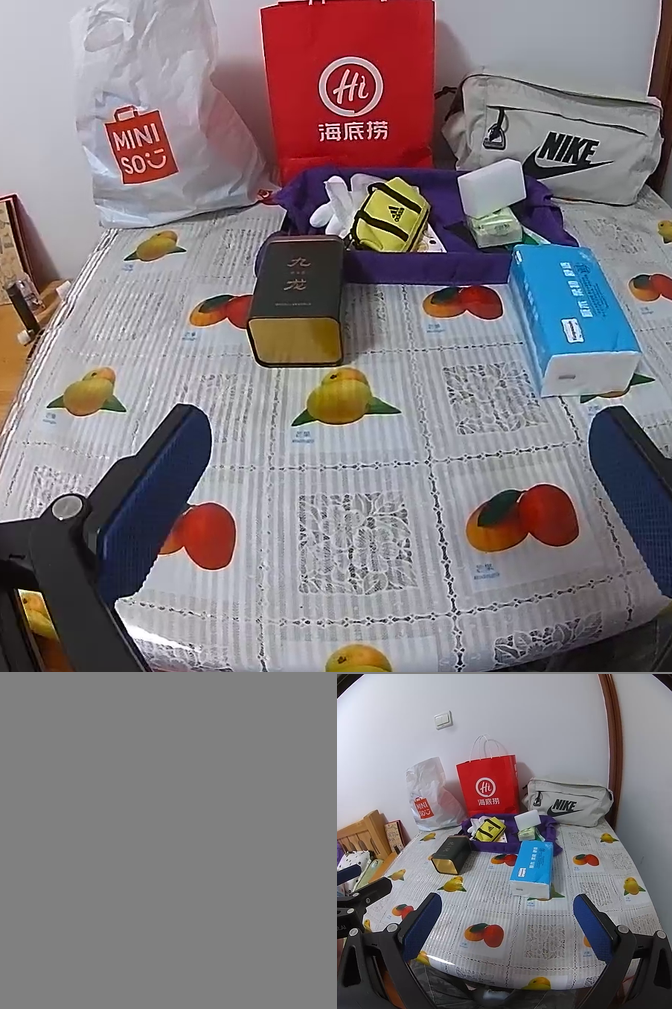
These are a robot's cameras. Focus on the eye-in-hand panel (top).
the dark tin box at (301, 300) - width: 7.9 centimetres
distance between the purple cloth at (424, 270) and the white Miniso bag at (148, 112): 37.7 centimetres
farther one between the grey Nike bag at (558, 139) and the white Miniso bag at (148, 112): the grey Nike bag
